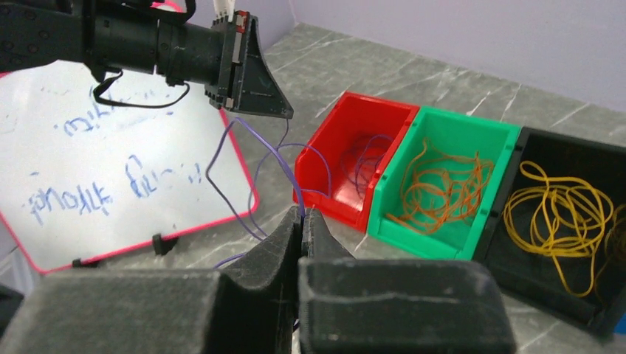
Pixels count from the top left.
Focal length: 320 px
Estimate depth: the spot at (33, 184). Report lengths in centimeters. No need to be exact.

48 cm

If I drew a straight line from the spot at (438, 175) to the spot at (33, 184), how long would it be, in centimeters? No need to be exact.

60 cm

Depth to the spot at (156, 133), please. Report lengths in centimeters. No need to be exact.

44 cm

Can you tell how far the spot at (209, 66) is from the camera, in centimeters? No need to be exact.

32 cm

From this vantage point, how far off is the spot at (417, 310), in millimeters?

30 mm

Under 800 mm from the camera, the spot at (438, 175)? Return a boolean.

true

